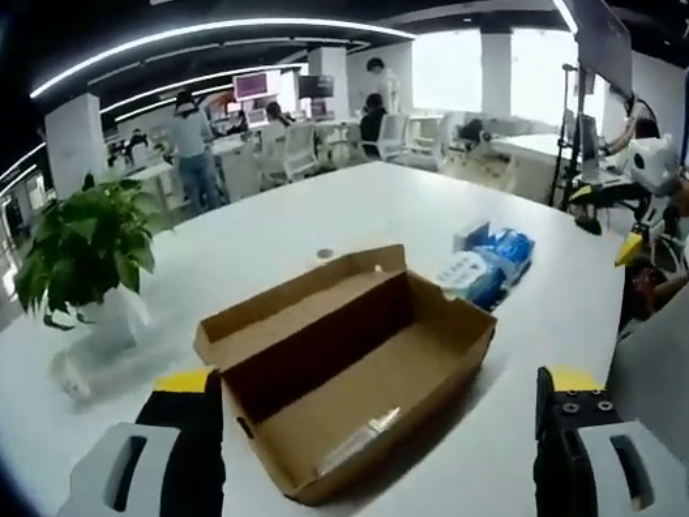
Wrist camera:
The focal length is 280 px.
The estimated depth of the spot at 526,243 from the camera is 476 mm.
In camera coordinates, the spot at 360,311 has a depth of 359 mm.
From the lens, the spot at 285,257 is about 625 mm away.
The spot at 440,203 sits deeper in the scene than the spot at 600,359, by 547 mm.
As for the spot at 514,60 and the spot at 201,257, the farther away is the spot at 514,60.
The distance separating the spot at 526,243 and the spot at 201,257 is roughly 778 mm.
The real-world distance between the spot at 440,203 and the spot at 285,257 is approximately 504 mm.
